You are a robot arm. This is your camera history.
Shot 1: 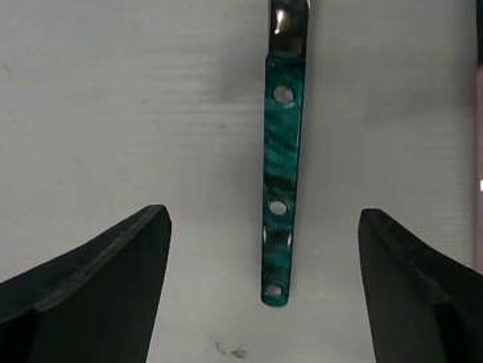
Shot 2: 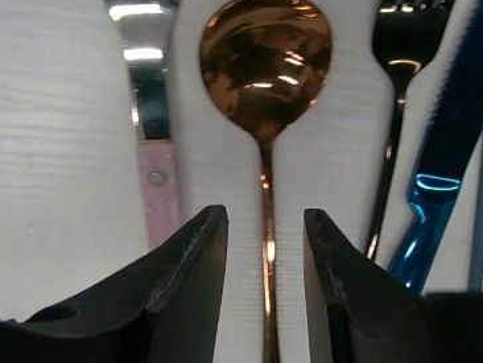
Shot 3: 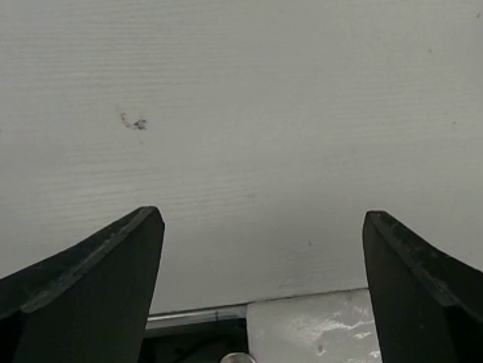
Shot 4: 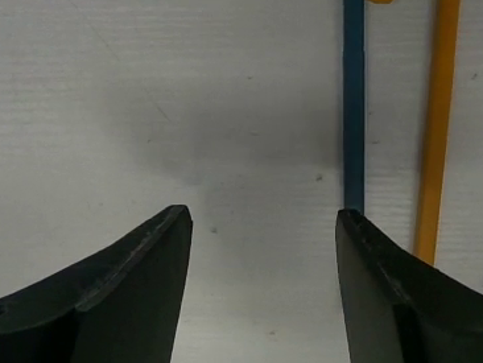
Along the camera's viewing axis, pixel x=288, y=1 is 12.8cm out.
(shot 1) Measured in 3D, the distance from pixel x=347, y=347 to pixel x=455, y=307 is 17.4cm.
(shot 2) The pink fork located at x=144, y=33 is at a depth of 15.3cm.
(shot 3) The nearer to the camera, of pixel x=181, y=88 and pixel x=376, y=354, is pixel x=181, y=88.
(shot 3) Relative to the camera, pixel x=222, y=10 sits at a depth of 31.3cm.
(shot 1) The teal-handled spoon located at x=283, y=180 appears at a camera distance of 17.5cm.
